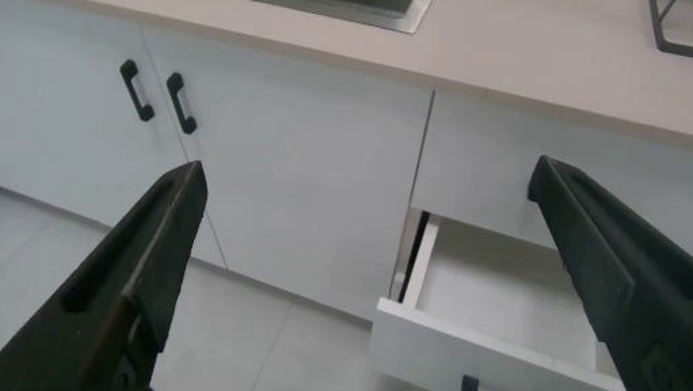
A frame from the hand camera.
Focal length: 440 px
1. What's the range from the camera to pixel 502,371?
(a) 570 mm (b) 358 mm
(a) 570 mm
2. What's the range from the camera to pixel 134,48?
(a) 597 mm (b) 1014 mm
(a) 597 mm
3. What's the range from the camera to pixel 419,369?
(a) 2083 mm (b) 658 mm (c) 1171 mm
(b) 658 mm
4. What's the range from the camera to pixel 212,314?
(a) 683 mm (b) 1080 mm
(b) 1080 mm
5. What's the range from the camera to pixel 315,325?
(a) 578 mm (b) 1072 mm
(b) 1072 mm
